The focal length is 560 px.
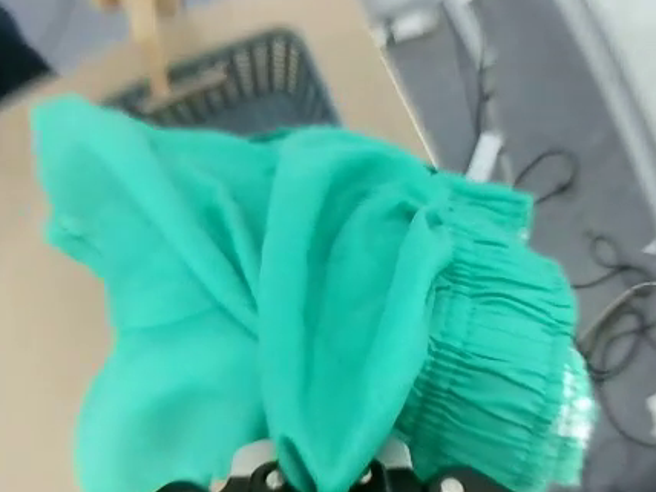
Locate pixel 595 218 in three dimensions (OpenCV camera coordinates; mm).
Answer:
(784, -87, 1512)

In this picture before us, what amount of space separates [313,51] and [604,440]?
147.1 centimetres

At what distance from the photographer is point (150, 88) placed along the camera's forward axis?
17.49 inches

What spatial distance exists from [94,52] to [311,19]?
1.120m

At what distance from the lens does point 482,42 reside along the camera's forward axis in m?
1.504

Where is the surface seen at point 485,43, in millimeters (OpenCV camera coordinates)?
(454, -596, 1520)

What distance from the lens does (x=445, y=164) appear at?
4.894 feet

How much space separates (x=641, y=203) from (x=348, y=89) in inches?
52.66

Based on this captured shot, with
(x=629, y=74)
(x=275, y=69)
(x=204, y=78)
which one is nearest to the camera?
(x=204, y=78)

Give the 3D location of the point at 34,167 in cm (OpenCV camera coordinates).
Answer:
(-32.1, -8.8, 55.0)

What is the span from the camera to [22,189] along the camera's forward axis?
545mm

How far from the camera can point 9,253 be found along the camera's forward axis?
539 millimetres

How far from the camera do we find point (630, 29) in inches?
54.63

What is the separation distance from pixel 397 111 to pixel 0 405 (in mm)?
540

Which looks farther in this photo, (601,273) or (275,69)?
(601,273)

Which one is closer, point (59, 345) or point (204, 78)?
point (204, 78)

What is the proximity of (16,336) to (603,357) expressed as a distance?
4.960 ft

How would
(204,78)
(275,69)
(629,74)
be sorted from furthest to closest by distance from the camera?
(629,74) → (275,69) → (204,78)

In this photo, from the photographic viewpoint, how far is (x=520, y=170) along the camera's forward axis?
1503 millimetres

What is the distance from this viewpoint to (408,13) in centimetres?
147.3

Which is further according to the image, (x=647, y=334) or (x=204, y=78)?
(x=647, y=334)

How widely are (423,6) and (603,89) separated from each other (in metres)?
0.613

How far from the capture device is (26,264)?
54.0 centimetres
